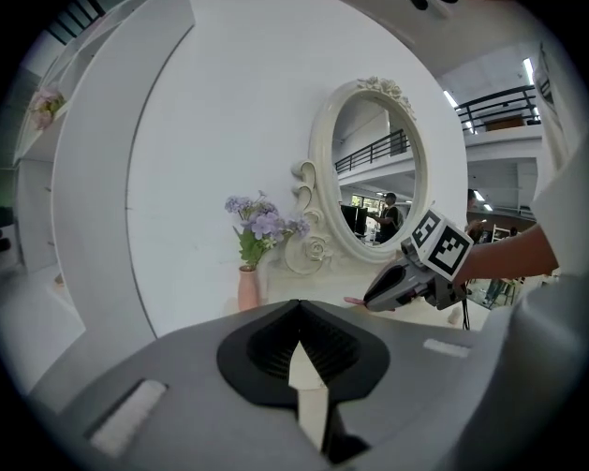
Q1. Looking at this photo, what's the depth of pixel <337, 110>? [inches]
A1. 12.4 inches

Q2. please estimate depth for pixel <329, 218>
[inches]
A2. 14.6 inches

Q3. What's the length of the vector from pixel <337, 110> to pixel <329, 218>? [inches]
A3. 12.5 inches

